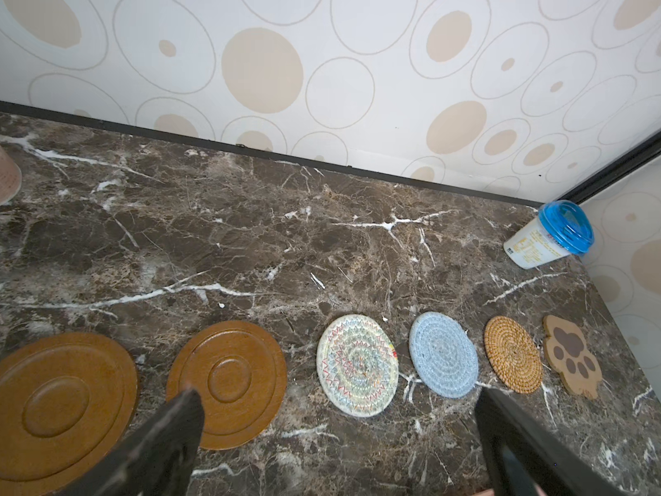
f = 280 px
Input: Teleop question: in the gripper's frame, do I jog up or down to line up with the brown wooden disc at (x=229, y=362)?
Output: down
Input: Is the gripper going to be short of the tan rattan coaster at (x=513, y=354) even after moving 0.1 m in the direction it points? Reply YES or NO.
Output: YES
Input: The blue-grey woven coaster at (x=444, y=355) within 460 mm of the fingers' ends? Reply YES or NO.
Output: YES
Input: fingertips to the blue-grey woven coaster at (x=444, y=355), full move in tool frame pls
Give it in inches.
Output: right 5.6 in, down 8.0 in, forward 8.3 in
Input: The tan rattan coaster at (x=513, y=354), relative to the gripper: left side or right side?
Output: right
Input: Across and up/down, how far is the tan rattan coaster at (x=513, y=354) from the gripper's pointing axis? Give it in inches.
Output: right 10.4 in, down 9.4 in
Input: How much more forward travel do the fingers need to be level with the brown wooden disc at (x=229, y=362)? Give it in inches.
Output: 5.5 in
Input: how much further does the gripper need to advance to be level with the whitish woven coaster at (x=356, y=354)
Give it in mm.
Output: 181 mm
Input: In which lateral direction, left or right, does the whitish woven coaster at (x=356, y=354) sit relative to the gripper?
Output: right
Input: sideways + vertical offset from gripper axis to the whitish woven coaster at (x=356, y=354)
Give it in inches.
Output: right 0.8 in, down 6.6 in
